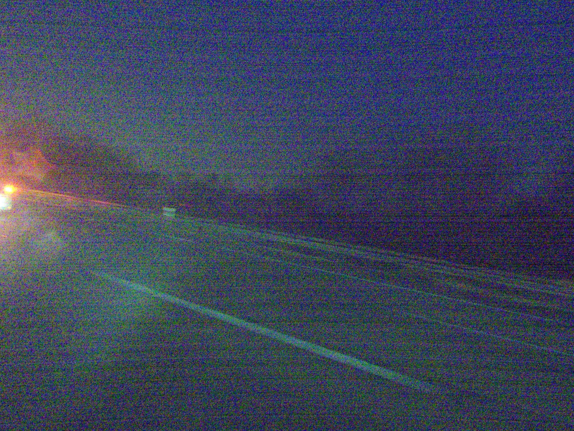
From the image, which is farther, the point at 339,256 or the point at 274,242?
the point at 274,242

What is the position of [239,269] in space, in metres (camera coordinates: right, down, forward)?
(-1.33, 1.46, 10.00)

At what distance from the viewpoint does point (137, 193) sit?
136 ft

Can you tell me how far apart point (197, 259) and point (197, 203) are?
33455 millimetres

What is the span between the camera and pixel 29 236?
402 inches

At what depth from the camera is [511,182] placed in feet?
68.8

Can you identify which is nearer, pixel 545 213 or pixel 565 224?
pixel 545 213

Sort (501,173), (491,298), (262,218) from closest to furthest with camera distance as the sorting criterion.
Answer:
1. (491,298)
2. (501,173)
3. (262,218)

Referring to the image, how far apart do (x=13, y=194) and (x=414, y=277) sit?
16646mm

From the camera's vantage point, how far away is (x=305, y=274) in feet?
35.3

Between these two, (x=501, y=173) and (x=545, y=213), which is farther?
(x=501, y=173)

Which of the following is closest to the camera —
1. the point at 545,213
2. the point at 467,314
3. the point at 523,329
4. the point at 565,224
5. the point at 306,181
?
the point at 523,329

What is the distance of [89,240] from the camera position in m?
11.1

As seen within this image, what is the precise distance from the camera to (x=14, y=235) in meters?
10.1

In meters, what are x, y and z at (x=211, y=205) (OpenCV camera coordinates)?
(-9.38, -1.20, 44.55)

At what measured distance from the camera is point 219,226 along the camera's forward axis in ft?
71.7

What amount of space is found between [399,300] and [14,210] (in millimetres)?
13954

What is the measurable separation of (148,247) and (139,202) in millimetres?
31949

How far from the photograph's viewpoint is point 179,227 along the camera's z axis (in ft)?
79.4

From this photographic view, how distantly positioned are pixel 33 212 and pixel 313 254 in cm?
1228

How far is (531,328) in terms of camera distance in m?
7.56

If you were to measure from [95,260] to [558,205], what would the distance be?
2196cm

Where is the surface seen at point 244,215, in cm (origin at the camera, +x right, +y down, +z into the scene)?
(-492, 5, 4192)
